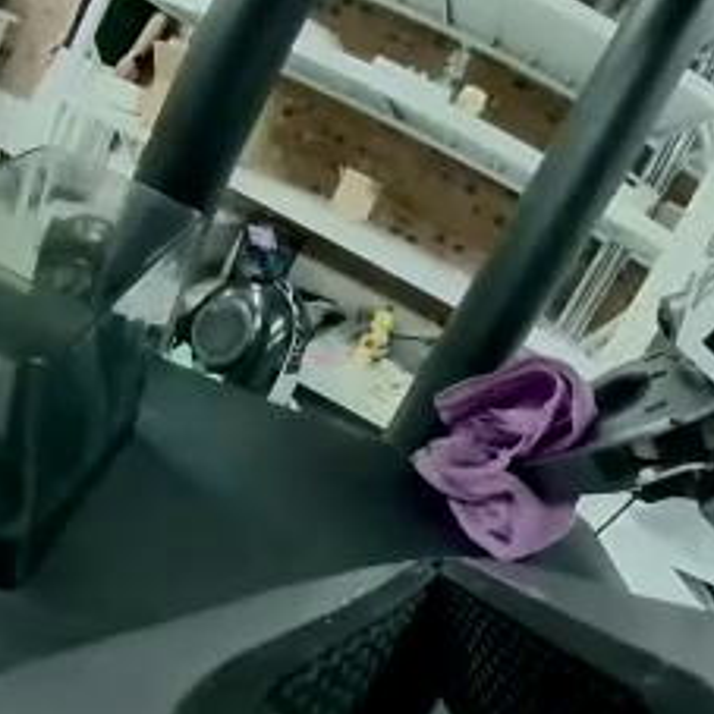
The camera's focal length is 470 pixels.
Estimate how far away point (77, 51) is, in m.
1.250
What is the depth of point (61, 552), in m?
0.126
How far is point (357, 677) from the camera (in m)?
0.076
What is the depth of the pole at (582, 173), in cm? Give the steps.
Actual size ≈ 4.5 cm
Edges: (549, 155), (615, 192)
Size in pixels = √((615 − 549)² + (192 − 155)²) = 76 px
Distance = focal length × actual size ÷ size in pixels = 470 × 4.5 ÷ 76 = 27.8 cm
